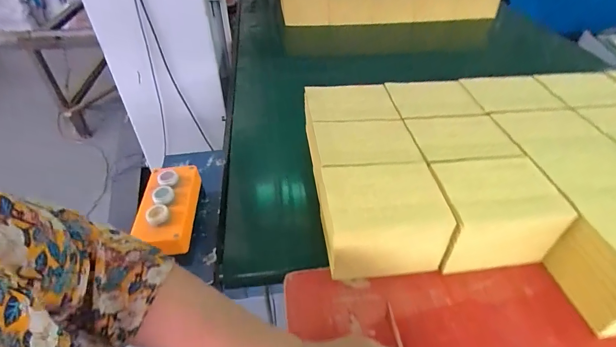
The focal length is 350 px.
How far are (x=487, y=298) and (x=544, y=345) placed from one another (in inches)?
3.13

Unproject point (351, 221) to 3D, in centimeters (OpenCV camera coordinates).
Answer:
(5.8, 6.3, 46.6)

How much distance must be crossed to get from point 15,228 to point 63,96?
2.190m

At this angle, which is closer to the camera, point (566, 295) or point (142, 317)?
point (142, 317)

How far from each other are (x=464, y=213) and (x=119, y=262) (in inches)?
16.64

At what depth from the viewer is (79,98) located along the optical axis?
1937 mm

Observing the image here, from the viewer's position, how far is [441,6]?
1.381m

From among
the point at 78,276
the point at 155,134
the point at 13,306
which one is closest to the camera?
the point at 13,306

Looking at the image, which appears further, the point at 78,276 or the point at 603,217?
the point at 603,217

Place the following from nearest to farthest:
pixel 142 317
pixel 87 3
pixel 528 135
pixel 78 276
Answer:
pixel 78 276 → pixel 142 317 → pixel 528 135 → pixel 87 3

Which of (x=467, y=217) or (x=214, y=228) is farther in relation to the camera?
(x=214, y=228)

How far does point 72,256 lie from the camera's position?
0.257 m

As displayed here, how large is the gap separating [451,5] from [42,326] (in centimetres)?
158.0

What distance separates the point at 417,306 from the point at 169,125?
0.905 meters

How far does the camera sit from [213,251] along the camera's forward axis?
52.5 cm

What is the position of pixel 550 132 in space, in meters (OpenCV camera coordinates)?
(0.417, -0.071, 0.605)

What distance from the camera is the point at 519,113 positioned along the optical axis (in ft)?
2.132

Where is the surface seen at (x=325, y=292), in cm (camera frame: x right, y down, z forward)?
(2.4, 17.0, 50.4)

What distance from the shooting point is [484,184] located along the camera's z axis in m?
0.513

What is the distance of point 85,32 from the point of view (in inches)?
63.94

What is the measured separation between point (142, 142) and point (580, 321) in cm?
116.7

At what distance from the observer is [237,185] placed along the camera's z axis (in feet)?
3.399

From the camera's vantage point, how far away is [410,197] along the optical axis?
490mm
